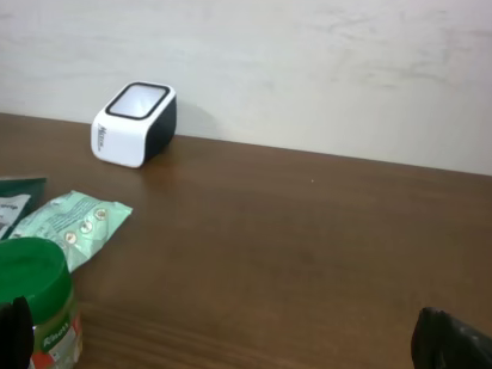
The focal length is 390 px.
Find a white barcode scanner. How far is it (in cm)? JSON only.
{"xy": [135, 122], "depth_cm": 52.7}
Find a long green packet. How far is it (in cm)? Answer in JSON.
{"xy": [77, 221], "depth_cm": 35.3}
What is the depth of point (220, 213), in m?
0.455
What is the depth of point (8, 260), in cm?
24.5
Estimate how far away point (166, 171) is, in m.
0.543
